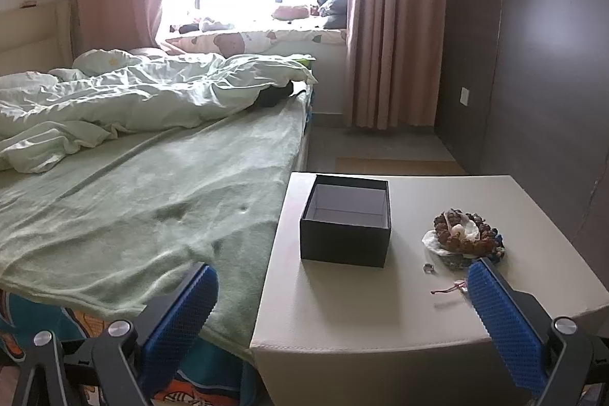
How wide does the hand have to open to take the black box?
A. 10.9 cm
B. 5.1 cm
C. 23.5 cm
A
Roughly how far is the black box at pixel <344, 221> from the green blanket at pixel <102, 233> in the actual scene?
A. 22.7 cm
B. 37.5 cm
B
